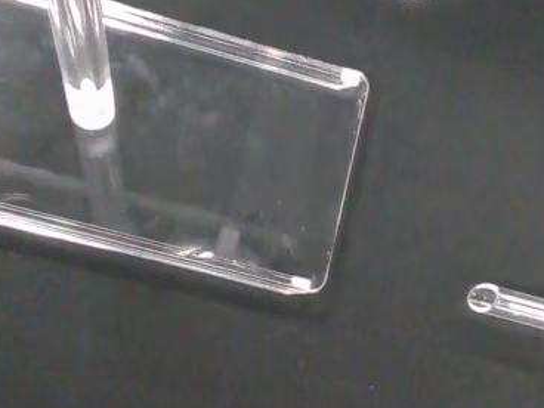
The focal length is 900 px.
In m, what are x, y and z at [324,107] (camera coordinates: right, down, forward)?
(0.021, -0.039, 0.367)

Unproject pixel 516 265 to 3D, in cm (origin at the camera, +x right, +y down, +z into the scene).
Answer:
(9.7, 2.4, 35.1)

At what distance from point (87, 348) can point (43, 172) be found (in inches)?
2.70

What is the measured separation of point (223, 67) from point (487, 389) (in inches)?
6.44

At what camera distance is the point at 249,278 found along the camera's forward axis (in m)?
0.336

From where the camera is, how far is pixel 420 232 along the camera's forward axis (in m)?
0.351

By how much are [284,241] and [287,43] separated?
0.087 metres

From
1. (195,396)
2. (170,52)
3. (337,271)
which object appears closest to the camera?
(195,396)

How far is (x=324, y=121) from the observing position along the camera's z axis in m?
0.364

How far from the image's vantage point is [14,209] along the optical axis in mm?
337

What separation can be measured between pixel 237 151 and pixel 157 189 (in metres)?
0.034

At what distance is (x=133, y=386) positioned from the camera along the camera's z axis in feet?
1.044

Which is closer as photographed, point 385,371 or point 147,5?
point 385,371

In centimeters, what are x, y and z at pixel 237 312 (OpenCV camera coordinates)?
(-1.3, 4.0, 33.2)

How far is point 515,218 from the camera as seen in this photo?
1.176 ft

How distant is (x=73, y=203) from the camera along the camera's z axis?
13.37 inches

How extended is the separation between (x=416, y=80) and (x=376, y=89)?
1.8cm

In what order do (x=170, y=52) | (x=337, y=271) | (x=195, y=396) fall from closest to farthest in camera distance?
(x=195, y=396), (x=337, y=271), (x=170, y=52)

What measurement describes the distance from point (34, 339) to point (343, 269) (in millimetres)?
113

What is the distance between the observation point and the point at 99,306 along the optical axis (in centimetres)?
32.7

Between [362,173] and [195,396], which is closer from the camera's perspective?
[195,396]

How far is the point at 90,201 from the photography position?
0.341 meters

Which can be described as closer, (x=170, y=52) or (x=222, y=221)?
(x=222, y=221)
